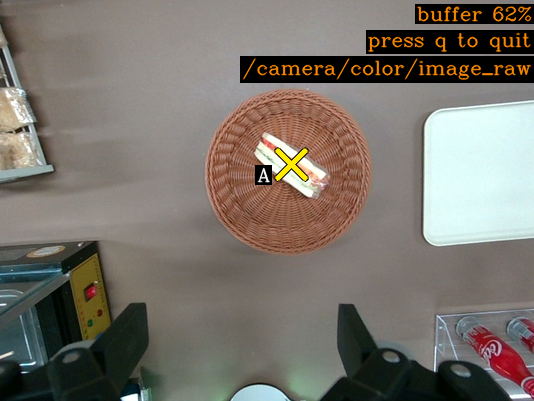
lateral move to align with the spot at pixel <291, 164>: 5.1 centimeters right.
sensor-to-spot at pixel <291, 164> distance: 52.7 centimeters.
